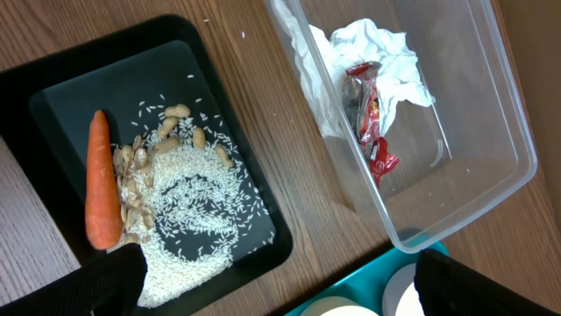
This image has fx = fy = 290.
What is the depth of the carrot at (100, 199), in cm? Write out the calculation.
True span ≈ 12.7 cm
Endpoints: (92, 119), (106, 248)
Span in the image = √((106 - 92)² + (248 - 119)²) = 130 px
Depth = focal length · true span / span in the image = 290 · 12.7 / 130 = 28.3 cm
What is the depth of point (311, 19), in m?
0.335
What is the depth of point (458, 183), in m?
0.400
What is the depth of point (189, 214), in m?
0.312
